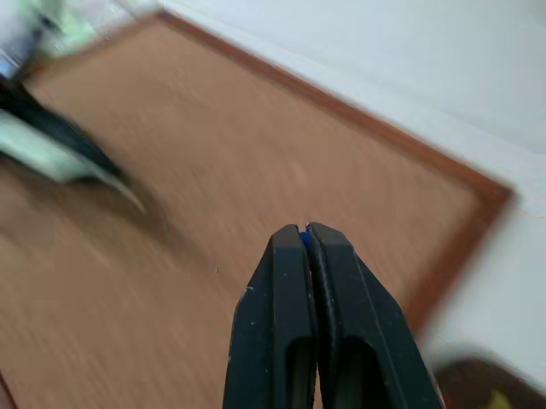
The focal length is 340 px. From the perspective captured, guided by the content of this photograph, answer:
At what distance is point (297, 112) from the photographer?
27.1 cm

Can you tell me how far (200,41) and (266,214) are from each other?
22.4cm

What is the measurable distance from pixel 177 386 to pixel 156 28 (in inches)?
14.09

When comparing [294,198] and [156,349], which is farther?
[294,198]

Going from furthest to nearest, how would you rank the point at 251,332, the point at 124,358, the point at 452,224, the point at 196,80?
the point at 196,80 → the point at 452,224 → the point at 124,358 → the point at 251,332

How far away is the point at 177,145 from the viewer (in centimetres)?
26.1

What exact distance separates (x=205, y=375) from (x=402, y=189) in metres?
0.163

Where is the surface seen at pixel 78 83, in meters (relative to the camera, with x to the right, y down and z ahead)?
(-0.182, -0.116, 0.319)

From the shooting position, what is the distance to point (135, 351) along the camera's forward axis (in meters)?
0.175

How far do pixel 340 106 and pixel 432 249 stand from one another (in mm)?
135

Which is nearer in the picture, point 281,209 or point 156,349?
point 156,349

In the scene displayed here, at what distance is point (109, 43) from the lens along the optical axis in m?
0.356

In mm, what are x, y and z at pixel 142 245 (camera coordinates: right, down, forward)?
(-80, 26, 212)

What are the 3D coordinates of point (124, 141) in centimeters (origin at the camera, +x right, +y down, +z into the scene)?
(-11.5, -5.0, 26.7)

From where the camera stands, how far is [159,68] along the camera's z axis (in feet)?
1.059

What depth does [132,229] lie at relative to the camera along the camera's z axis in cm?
21.9

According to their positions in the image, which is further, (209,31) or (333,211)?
(209,31)

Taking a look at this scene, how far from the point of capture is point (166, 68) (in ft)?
1.055

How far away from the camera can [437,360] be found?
162 mm

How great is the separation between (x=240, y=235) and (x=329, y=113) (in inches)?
5.01

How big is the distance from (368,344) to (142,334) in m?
0.156

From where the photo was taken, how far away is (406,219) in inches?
8.23

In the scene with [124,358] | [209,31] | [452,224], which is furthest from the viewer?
[209,31]
